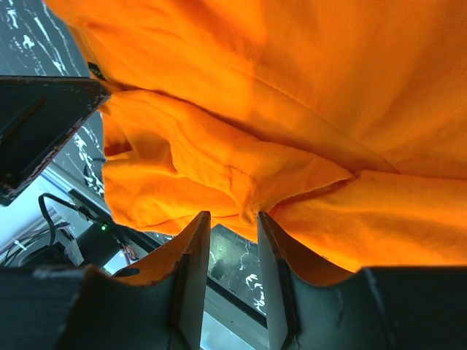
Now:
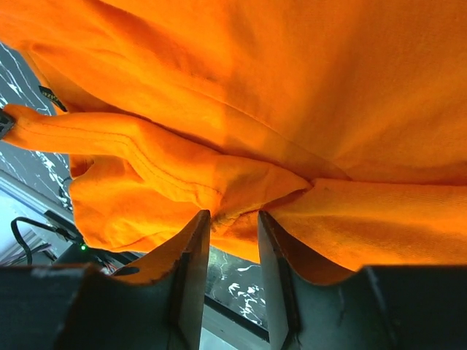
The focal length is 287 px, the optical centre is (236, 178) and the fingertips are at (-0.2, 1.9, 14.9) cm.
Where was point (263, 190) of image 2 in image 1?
[303, 180]
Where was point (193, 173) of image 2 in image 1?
[232, 158]
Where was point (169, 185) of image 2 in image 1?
[206, 168]
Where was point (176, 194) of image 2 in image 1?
[211, 178]
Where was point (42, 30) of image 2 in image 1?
[101, 7]
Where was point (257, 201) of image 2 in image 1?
[295, 191]
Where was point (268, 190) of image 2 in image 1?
[308, 180]
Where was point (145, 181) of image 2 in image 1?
[181, 164]
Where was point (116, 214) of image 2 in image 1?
[146, 194]
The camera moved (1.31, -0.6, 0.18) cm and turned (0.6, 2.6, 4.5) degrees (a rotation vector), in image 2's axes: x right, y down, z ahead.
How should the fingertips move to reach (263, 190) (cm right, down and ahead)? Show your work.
Match in image 1: (303, 180)
Lens distortion: small
Corrected for the turn = (303, 180) rotated by (-0.6, -2.6, -4.5) degrees = (289, 178)
Parallax in x = 289 - 263 = 26 px
Pixels from centre = 289 - 236 = 53 px
Depth = (focal length * move right - pixels from centre * move ahead) / parallax = (287 * 1.31 - 53 * 0.18) / 26 = (375.97 - 9.54) / 26 = 366.43 / 26 = 14.1 cm
Right of the camera = (x - centre x) * depth / focal length = (263 - 236) * 14.1 / 287 = 1.3 cm
Down from the camera = (y - centre y) * depth / focal length = (190 - 178) * 14.1 / 287 = 0.6 cm
From the fingertips = (right, down, depth) - fingertips = (1.3, 0.6, 14.1) - (-0.2, 1.9, 14.9) = (1.5, -1.3, -0.8) cm
Is that point where the fingertips would close? maybe
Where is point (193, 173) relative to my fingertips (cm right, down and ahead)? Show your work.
Match in image 1: (232, 158)
Lens distortion: small
Corrected for the turn = (232, 158) rotated by (-0.6, -2.6, -4.5) degrees = (218, 162)
Parallax in x = 218 - 193 = 25 px
Pixels from centre = 218 - 236 = -18 px
Depth = (focal length * move right - pixels from centre * move ahead) / parallax = (287 * 1.31 - (-18) * 0.18) / 25 = (375.97 - (-3.24)) / 25 = 379.21 / 25 = 15.2 cm
Right of the camera = (x - centre x) * depth / focal length = (193 - 236) * 15.2 / 287 = -2.3 cm
Down from the camera = (y - centre y) * depth / focal length = (173 - 178) * 15.2 / 287 = -0.3 cm
From the fingertips = (right, down, depth) - fingertips = (-2.3, -0.3, 15.2) - (-0.2, 1.9, 14.9) = (-2.1, -2.2, 0.3) cm
Is that point where the fingertips would close? no
